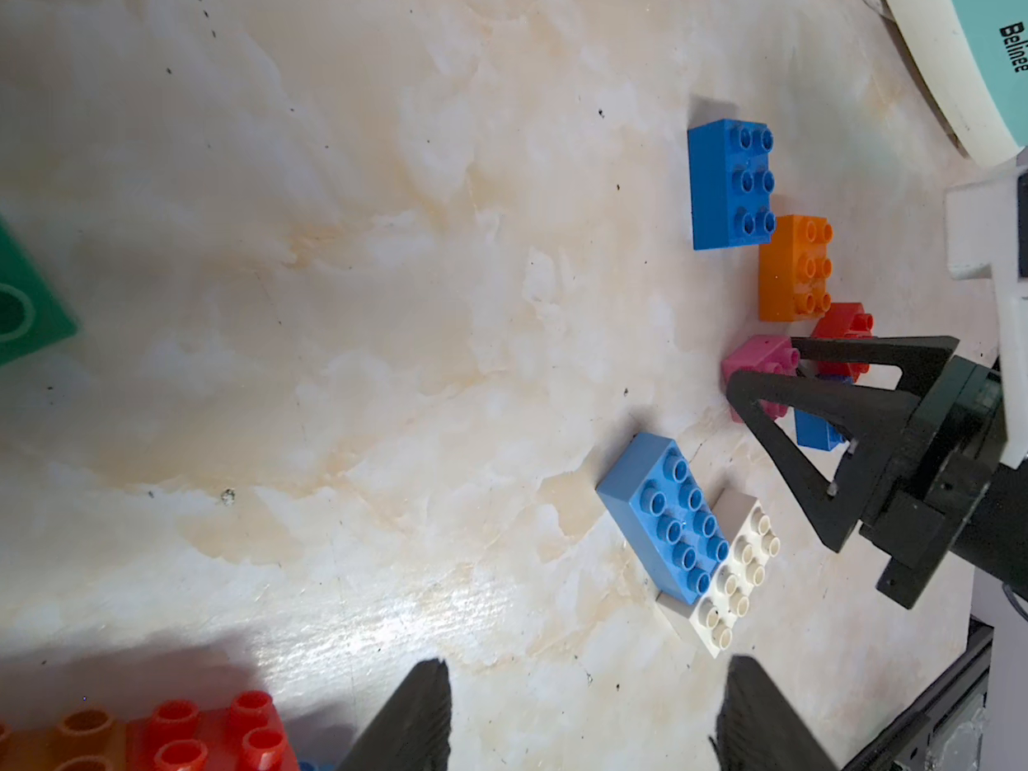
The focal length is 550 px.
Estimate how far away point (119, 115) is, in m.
0.12
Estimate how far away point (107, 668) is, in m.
0.12
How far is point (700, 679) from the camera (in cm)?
27.2
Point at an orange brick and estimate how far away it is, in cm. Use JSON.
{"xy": [796, 268], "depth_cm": 26.8}
